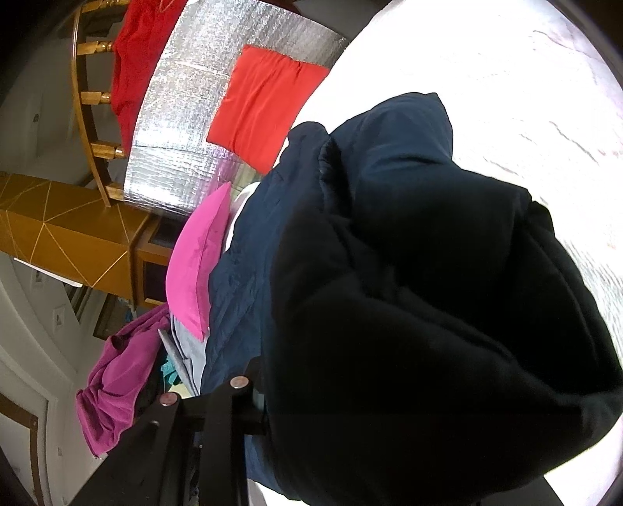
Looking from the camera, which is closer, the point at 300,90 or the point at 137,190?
the point at 300,90

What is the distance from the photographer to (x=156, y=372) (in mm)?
680

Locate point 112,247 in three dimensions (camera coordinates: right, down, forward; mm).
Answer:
(-888, -114, 764)

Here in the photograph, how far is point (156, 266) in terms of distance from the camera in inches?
35.00

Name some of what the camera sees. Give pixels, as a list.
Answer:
- jacket (409, 311)

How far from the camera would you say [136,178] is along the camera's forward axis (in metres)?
0.764

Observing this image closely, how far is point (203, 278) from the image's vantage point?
556mm

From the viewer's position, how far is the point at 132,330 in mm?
829

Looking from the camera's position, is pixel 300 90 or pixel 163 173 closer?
pixel 300 90

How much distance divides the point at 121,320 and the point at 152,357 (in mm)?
3965

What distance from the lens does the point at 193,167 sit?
0.828m

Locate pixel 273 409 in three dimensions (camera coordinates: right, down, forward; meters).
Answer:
(-0.013, 0.042, 0.064)

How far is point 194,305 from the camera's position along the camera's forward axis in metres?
0.543

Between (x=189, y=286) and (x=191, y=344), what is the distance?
0.936 ft

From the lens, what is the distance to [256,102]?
0.590 metres

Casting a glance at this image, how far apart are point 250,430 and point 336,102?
400mm

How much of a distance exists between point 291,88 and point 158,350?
0.985 meters

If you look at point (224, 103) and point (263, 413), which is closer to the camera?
point (263, 413)
